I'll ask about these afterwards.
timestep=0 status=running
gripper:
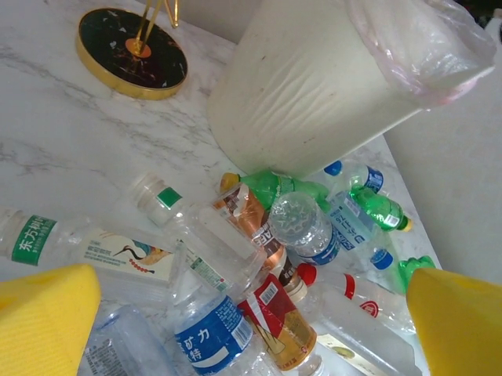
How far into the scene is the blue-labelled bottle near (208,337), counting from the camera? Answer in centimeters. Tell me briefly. Looks like 26.8cm.
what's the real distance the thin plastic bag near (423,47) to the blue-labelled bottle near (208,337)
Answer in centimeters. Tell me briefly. 31.2cm
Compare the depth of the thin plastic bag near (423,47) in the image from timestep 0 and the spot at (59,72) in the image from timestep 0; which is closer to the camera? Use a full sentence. I'd say the thin plastic bag near (423,47) in the image from timestep 0.
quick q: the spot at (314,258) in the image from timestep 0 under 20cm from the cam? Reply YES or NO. NO
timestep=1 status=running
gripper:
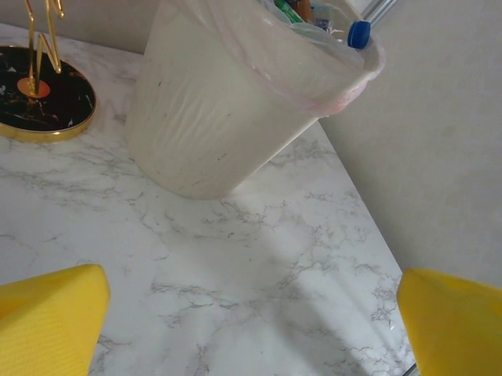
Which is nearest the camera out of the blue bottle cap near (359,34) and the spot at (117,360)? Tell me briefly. The spot at (117,360) is closest.
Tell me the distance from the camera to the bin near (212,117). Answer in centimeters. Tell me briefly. Its depth is about 33.2cm.
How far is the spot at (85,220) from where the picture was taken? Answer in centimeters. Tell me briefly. Somewhere near 37.8cm.
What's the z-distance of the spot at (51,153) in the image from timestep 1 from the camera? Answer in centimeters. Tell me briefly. Approximately 39.7cm.
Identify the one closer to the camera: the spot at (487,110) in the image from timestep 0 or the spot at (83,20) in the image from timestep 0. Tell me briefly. The spot at (83,20) in the image from timestep 0.
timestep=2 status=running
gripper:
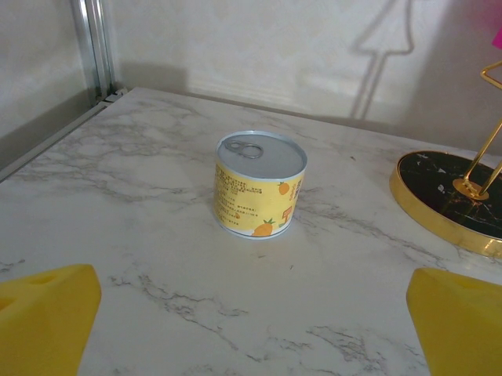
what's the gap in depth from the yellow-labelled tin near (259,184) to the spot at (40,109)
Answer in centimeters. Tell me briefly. The spot at (40,109) is 17.9cm farther back.
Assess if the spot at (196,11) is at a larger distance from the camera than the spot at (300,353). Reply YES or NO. YES
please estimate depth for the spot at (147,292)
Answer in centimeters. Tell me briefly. It's about 20.8cm away.
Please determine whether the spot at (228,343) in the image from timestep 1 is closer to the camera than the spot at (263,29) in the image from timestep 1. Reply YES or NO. NO
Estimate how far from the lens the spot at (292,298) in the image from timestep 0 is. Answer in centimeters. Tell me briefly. Looks like 38.2cm.
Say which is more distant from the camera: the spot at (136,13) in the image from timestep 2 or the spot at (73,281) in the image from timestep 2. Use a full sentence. I think the spot at (136,13) in the image from timestep 2.
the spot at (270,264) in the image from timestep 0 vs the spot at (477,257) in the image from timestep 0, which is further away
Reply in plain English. The spot at (477,257) in the image from timestep 0, by depth.
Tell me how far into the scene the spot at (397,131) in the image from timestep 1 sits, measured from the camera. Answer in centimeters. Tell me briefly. About 74.7cm.
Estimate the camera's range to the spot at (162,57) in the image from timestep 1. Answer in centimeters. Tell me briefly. It's roughly 32.6cm from the lens.
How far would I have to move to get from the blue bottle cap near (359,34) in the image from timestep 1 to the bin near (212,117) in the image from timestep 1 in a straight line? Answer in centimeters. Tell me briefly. approx 22.4cm
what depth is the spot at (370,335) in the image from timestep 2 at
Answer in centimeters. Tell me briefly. 20.4cm or so.
